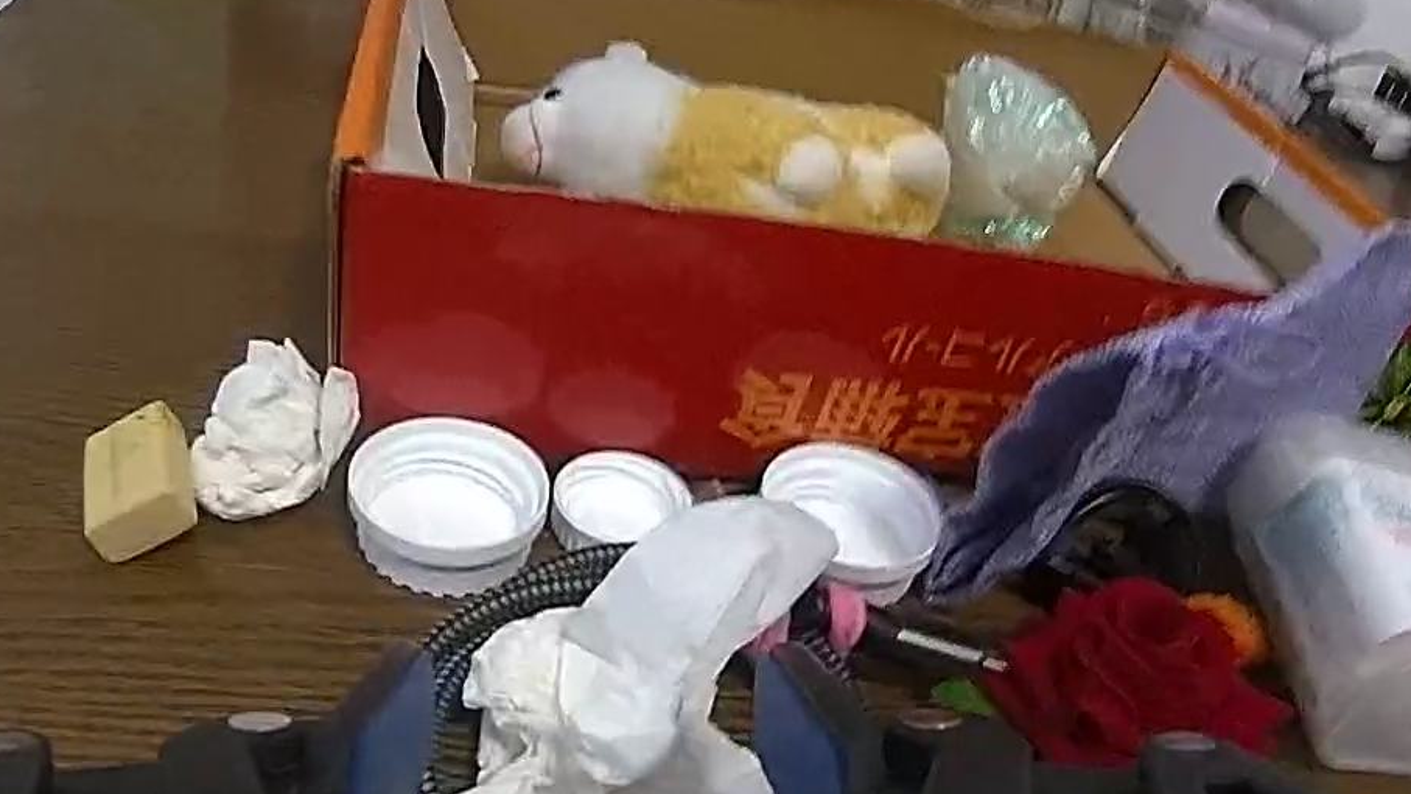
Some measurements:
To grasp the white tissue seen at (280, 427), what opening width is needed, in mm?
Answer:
28
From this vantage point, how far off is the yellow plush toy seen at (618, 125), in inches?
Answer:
13.0
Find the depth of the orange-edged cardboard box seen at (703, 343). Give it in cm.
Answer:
24.5
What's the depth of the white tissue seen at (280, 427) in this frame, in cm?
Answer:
23.6
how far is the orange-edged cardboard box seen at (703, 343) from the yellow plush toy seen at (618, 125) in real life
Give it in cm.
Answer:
11.0
